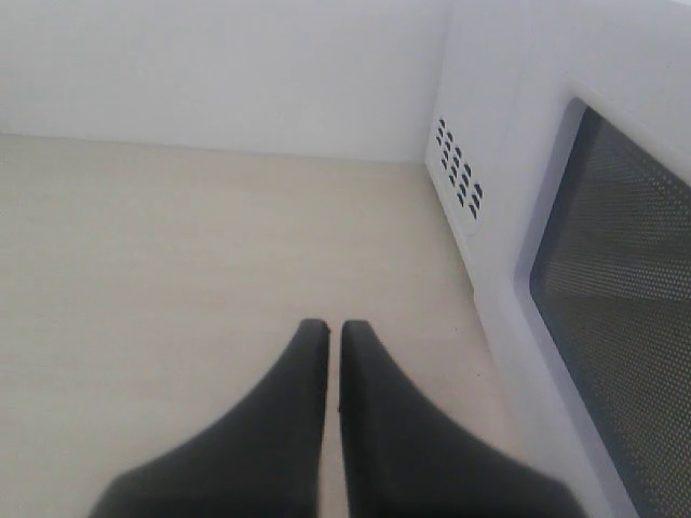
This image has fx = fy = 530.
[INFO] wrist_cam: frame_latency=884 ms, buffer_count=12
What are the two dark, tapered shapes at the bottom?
The gripper's fingers

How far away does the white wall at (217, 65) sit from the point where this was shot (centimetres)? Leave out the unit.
59.9

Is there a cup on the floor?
No, there is no cup in view.

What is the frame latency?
884 ms

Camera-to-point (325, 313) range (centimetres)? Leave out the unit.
41.8

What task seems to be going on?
None clear; the gripper holds nothing

